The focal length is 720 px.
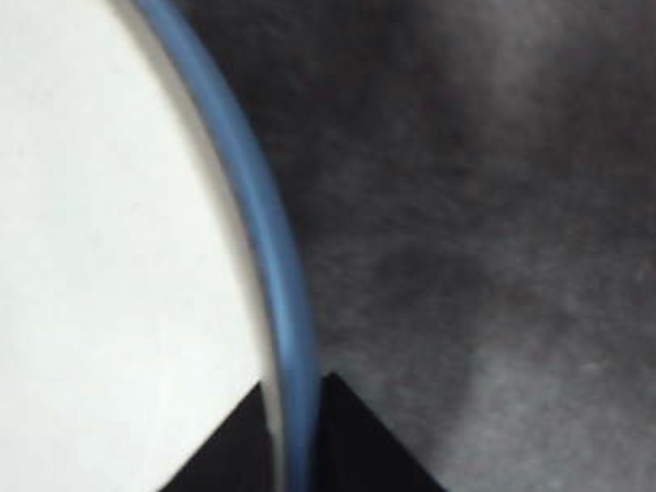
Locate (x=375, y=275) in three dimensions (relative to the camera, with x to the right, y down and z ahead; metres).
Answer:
(0.009, 0.006, 0.140)

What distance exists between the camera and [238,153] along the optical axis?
0.10 metres

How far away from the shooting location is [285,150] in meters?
0.14

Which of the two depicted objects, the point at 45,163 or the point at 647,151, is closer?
the point at 647,151

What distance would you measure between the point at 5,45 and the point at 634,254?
11.8cm

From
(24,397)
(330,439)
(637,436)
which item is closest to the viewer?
(330,439)

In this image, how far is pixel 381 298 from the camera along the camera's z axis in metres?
0.14

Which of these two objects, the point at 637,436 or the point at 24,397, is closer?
the point at 637,436

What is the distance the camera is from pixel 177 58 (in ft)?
0.34

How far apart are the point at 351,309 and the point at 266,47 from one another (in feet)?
0.18

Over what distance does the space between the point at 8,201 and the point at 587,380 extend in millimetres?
116

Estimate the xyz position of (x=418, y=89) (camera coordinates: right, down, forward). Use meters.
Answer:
(0.016, -0.028, 0.129)

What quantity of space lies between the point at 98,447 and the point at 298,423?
0.07 metres

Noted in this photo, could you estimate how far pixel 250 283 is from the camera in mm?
112

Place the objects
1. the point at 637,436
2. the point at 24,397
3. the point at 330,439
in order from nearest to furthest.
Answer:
the point at 330,439 → the point at 637,436 → the point at 24,397

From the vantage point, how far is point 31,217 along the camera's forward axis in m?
0.14

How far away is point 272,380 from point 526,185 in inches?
2.25

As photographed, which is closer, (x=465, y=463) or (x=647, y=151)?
(x=647, y=151)

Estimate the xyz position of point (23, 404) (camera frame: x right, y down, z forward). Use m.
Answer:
(-0.067, 0.035, 0.159)

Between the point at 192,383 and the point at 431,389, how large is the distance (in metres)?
0.05

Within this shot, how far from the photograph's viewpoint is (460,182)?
5.12 inches

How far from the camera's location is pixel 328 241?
143 mm

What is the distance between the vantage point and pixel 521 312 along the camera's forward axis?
131mm
